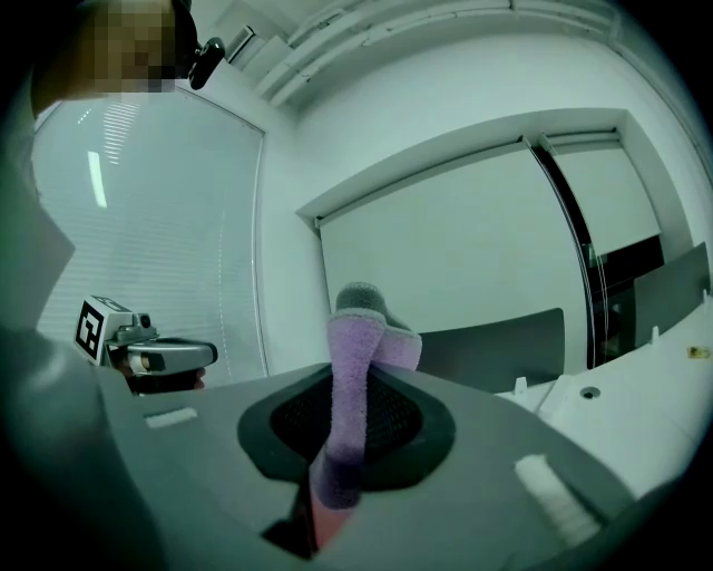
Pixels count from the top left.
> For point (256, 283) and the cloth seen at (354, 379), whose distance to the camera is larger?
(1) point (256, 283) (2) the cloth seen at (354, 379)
(1) point (256, 283)
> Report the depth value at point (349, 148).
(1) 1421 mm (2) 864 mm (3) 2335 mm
(2) 864 mm
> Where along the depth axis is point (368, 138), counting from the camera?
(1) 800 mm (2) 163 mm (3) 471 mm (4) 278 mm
(1) 800 mm
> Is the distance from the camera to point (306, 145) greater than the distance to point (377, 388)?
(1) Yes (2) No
(1) Yes
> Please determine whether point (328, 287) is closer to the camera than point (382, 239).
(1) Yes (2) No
(2) No
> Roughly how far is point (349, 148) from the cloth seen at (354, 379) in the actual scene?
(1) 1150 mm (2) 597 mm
(1) 1150 mm
